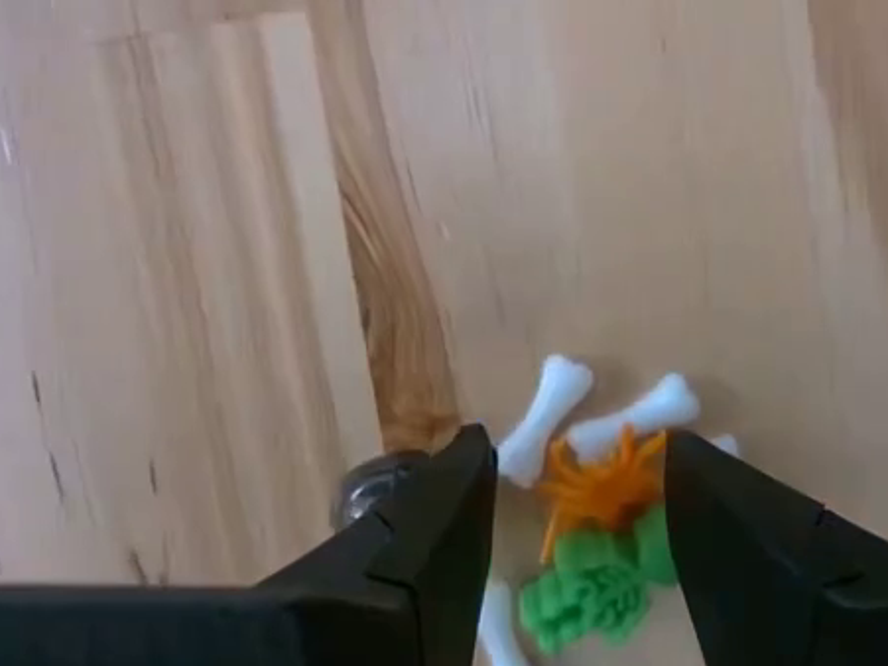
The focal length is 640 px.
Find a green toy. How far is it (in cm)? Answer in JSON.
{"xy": [587, 596], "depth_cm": 11.4}
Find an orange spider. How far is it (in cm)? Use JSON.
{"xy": [599, 493], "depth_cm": 11.8}
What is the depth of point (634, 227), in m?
0.123
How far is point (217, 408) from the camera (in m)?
0.122
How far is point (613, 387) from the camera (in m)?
0.123
